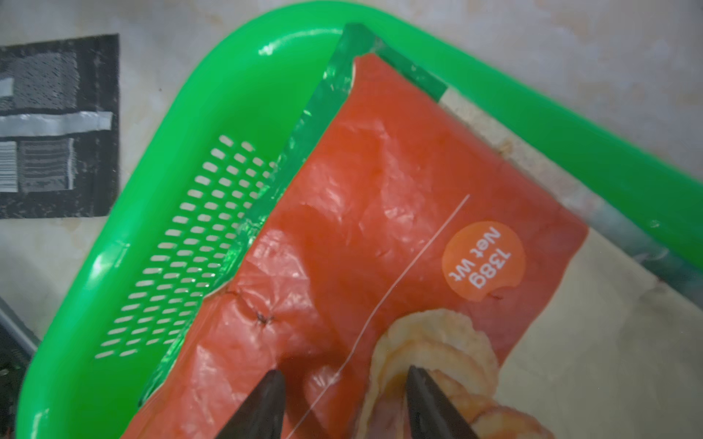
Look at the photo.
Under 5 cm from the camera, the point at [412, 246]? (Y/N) N
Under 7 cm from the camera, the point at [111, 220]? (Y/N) N
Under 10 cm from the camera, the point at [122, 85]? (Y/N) N
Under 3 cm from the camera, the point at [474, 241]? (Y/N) N
